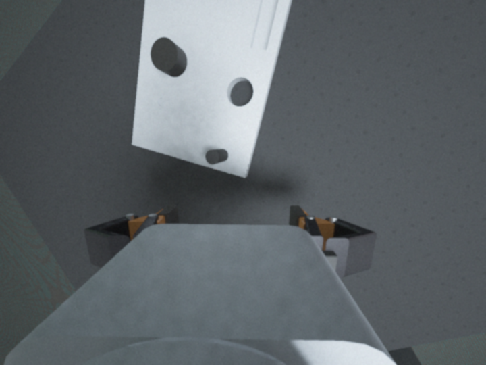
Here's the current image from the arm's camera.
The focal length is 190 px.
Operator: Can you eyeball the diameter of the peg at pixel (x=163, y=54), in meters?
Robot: 0.032m.
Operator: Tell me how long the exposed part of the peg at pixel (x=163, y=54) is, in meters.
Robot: 0.020m.
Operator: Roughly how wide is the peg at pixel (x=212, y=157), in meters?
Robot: 0.015m.
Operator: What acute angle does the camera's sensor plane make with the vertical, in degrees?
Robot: 72 degrees.
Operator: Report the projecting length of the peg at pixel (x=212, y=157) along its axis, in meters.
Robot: 0.032m.
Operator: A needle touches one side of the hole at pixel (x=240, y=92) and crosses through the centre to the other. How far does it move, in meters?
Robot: 0.030m.
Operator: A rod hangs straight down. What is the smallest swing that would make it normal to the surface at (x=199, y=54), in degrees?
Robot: 0 degrees.
